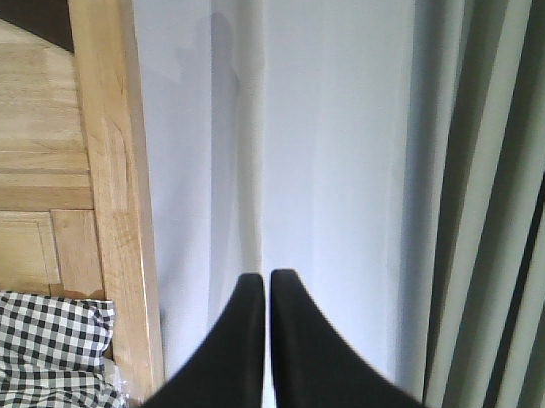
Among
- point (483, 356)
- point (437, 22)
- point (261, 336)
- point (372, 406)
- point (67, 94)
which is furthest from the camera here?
point (483, 356)

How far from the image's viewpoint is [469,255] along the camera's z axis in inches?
36.06

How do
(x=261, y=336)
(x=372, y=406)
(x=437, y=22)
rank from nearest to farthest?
1. (x=372, y=406)
2. (x=261, y=336)
3. (x=437, y=22)

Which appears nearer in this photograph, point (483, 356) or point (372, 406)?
point (372, 406)

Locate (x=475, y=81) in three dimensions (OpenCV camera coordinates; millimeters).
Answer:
(330, -200, 817)

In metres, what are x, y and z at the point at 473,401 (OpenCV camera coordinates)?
(0.411, 0.405, 1.061)

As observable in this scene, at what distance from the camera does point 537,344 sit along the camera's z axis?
3.428ft

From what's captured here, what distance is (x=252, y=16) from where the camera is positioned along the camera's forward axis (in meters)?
0.69

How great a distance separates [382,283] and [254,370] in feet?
2.53

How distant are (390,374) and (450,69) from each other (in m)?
0.51

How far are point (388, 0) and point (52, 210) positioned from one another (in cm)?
55.4

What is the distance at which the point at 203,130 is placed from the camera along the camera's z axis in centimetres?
79.4

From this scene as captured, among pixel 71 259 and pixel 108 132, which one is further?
pixel 71 259

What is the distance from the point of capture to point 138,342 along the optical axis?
77.0 centimetres

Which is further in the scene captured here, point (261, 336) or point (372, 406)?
point (261, 336)

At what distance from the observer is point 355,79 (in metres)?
0.73

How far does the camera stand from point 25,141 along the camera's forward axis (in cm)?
66.4

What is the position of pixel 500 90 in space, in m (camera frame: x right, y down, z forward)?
(0.362, -0.181, 0.799)

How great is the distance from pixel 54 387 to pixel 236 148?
16.40 inches

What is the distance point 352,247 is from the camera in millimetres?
810

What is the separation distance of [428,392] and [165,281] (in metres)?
0.59

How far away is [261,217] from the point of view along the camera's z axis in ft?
2.44
